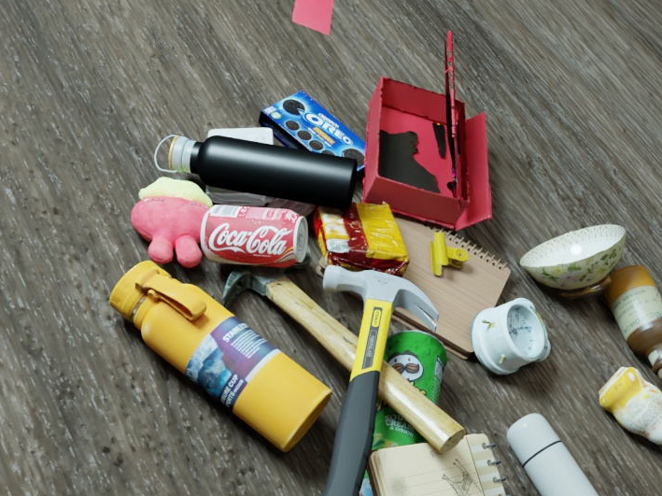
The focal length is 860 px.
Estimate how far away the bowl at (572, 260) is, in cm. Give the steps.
Edge pixels: (519, 264), (626, 233)
True size across the view: about 14.6 cm
Size in pixels = sqrt((626 - 519)^2 + (264 - 233)^2) = 111 px
Distance = focal length * true size / size in pixels = 860 * 14.6 / 111 = 113.1 cm
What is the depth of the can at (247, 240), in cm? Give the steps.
Edge pixels: (200, 231), (308, 239)
True size across the view: about 11.9 cm
Size in pixels = sqrt((308 - 200)^2 + (239 - 231)^2) = 108 px
Distance = focal length * true size / size in pixels = 860 * 11.9 / 108 = 94.8 cm
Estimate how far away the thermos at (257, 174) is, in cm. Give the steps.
Edge pixels: (156, 152), (353, 189)
True size across the view: about 23.4 cm
Size in pixels = sqrt((353 - 156)^2 + (189 - 152)^2) = 200 px
Distance = focal length * true size / size in pixels = 860 * 23.4 / 200 = 100.6 cm
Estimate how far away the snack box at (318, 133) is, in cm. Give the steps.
Edge pixels: (273, 103), (363, 176)
True size across the view: about 15.5 cm
Size in pixels = sqrt((363 - 273)^2 + (176 - 103)^2) = 116 px
Distance = focal length * true size / size in pixels = 860 * 15.5 / 116 = 114.9 cm
